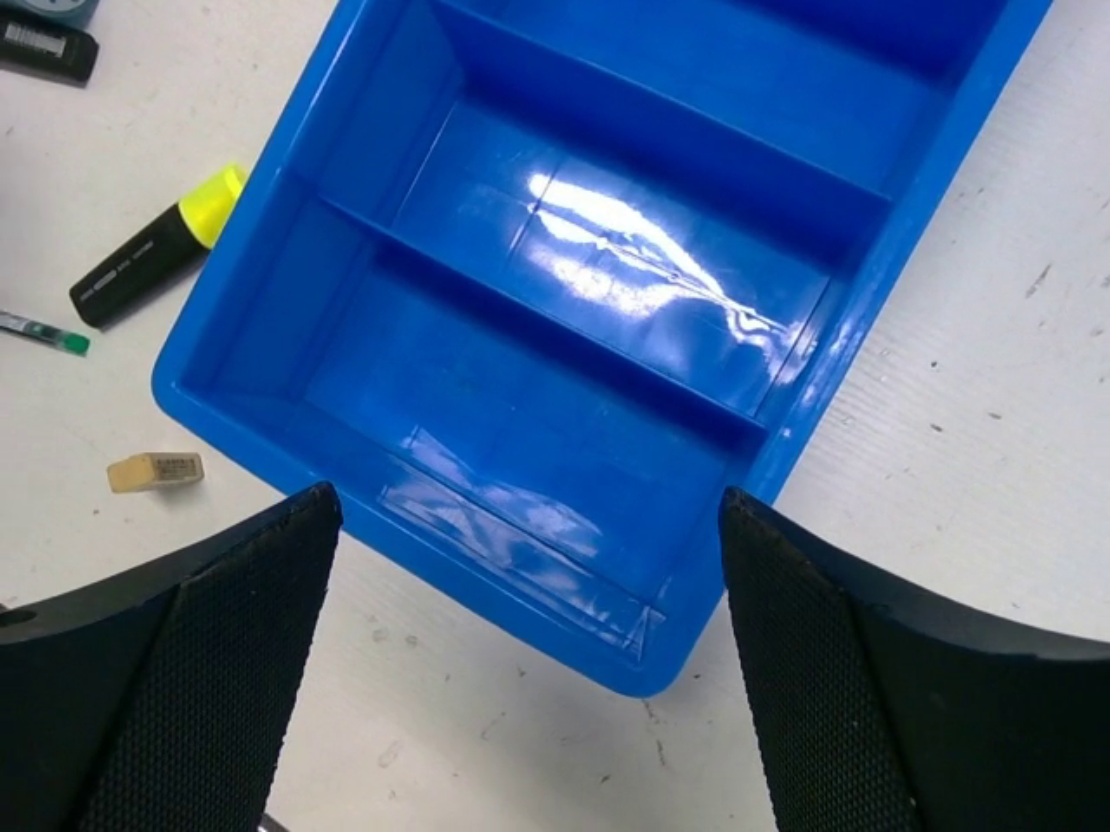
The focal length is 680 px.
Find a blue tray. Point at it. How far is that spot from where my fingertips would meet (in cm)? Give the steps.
Where the fingertips would meet: pixel (526, 502), depth ≈ 14.9 cm
Blue tray: pixel (521, 416), depth ≈ 29.0 cm
Ahead = object depth - fingertip depth = 29.0 - 14.9 = 14.1 cm
Right of the fingertips ≈ -0.8 cm
Down from the fingertips ≈ -2.1 cm
Distance = √(ahead² + right² + down²) = √(14.1² + (-0.8)² + (-2.1)²) = 14.3 cm
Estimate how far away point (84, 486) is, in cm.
33.0
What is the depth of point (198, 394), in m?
0.236
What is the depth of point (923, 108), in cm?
26.5
